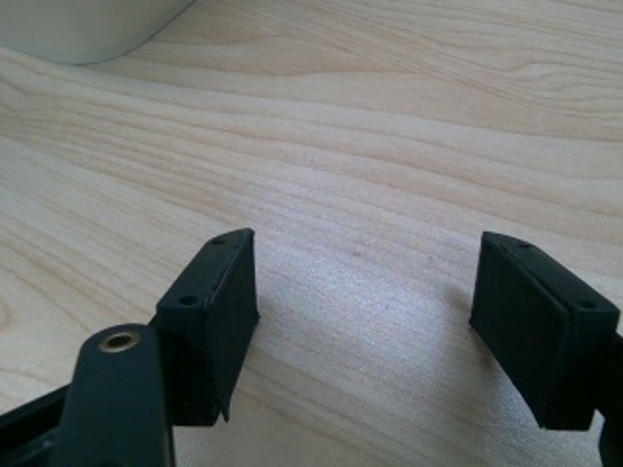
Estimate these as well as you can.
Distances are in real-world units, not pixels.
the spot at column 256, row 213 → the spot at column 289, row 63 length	6.7 cm
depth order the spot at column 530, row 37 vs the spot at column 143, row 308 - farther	the spot at column 530, row 37
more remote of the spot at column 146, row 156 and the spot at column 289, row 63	the spot at column 289, row 63
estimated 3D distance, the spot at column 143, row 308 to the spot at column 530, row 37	17.0 cm
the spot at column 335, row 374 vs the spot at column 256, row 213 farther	the spot at column 256, row 213
